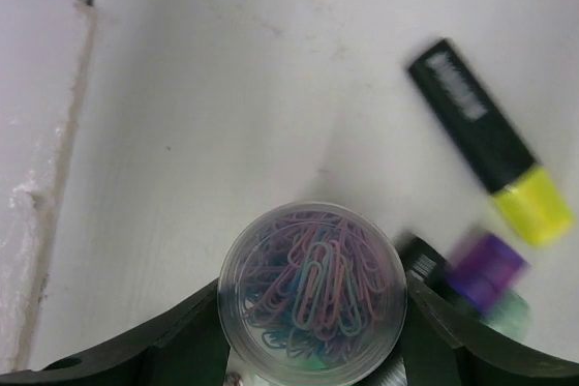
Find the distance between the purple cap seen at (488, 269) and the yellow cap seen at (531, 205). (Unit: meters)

about 0.035 meters

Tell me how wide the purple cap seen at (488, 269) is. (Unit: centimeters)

about 3.1 centimeters

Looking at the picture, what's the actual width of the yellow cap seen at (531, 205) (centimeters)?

about 2.5 centimeters

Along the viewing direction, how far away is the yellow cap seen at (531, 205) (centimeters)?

about 18.5 centimeters

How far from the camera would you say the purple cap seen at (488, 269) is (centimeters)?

about 18.7 centimeters

